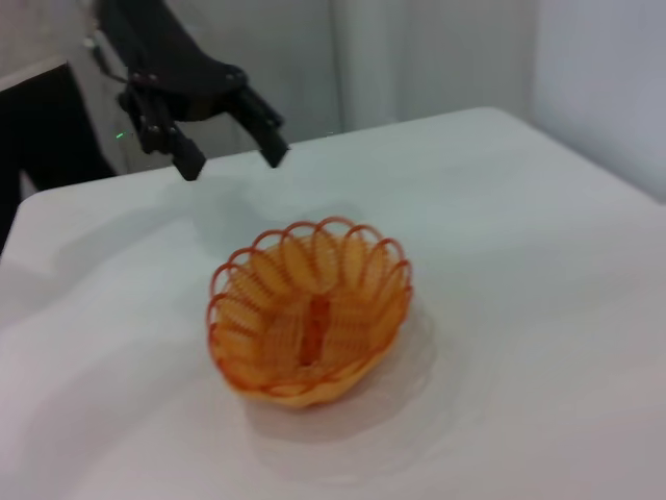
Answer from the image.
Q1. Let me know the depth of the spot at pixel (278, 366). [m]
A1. 0.420

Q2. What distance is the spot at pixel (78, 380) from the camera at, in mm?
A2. 442

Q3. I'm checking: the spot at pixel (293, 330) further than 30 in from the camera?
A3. No.

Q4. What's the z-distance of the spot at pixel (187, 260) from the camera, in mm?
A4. 566

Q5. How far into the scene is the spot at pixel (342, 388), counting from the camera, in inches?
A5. 14.9

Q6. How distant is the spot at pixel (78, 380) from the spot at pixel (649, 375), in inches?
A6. 15.1

